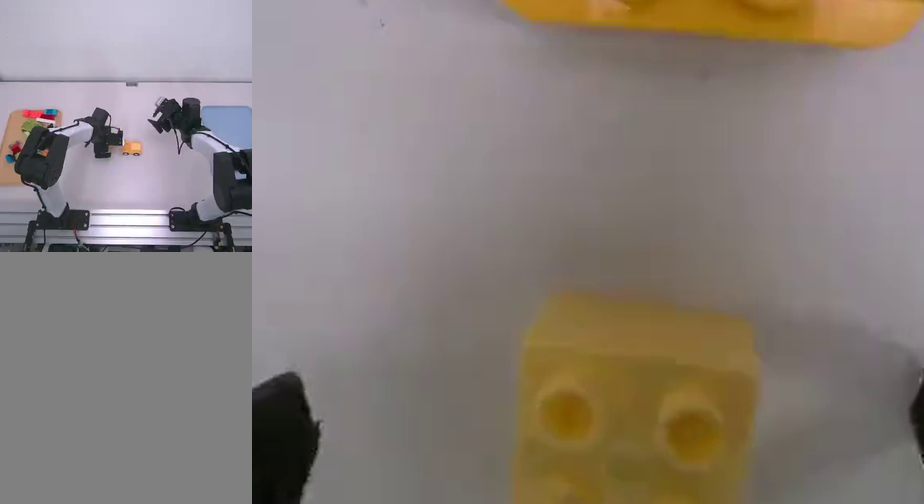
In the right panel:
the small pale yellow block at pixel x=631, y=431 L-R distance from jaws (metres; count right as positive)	+0.002
